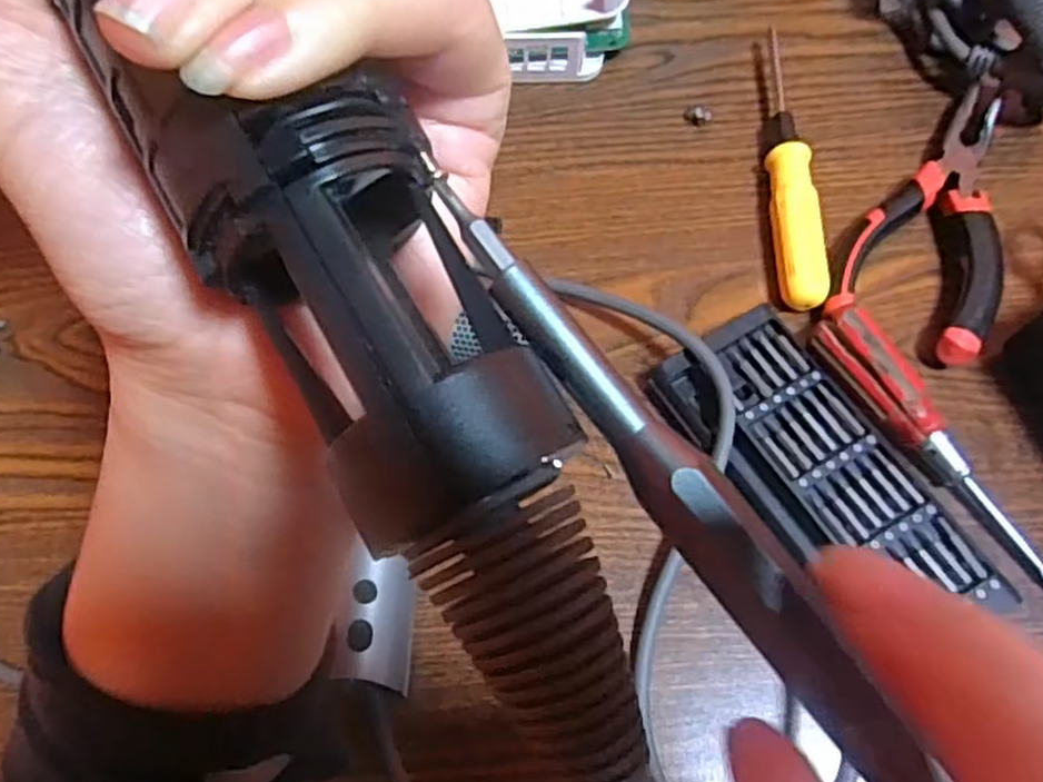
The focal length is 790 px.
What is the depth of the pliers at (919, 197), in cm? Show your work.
Opposite edges: (996, 78), (824, 318)
Physical size across the view ≈ 13.7 cm
Size in the image = √((996 − 824)² + (318 − 78)²) = 295 px
Depth = focal length × physical size ÷ size in the image = 790 × 13.7 ÷ 295 = 36.7 cm
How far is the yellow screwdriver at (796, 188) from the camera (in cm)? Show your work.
Opposite edges: (772, 30), (807, 313)
Physical size across the view ≈ 13.7 cm
Size in the image = √((807 − 772)² + (313 − 30)²) = 285 px
Depth = focal length × physical size ÷ size in the image = 790 × 13.7 ÷ 285 = 38.0 cm
